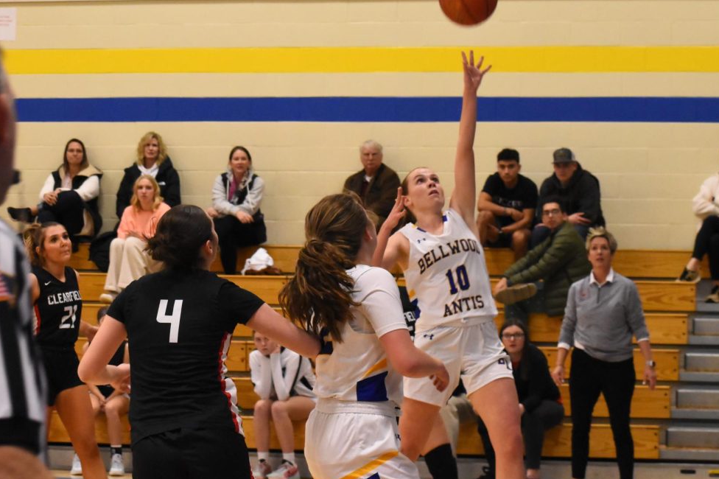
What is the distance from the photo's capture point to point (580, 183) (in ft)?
69.5

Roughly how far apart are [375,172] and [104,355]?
14827 millimetres

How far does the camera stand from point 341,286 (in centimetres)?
714

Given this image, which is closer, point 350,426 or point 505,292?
point 350,426

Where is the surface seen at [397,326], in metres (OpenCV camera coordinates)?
(0.13, 0.29, 6.99)

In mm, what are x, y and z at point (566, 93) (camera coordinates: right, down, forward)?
(2245, -1575, 22697)

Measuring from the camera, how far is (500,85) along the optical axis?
2283cm

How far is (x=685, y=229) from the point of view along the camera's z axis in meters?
22.4

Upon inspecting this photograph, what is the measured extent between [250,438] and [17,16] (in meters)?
7.83

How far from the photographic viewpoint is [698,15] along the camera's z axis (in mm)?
22473

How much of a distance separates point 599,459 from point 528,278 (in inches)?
90.8

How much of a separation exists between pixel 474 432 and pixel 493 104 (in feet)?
19.9

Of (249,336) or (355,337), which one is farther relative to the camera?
(249,336)

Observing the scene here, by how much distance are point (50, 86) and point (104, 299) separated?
4.75 meters

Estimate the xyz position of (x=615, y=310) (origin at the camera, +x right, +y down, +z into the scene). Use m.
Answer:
(1.97, 0.55, 16.15)

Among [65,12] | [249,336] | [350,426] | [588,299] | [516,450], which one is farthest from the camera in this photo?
[65,12]

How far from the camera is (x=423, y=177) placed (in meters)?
10.9

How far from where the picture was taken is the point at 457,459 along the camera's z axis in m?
17.5

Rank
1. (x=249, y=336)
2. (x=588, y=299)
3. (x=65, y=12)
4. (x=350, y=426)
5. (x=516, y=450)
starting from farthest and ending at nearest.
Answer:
(x=65, y=12), (x=249, y=336), (x=588, y=299), (x=516, y=450), (x=350, y=426)

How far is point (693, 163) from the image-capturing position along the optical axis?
22396mm

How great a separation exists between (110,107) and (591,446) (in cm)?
882

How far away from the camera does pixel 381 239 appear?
1025 cm

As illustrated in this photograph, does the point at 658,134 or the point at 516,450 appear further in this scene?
the point at 658,134
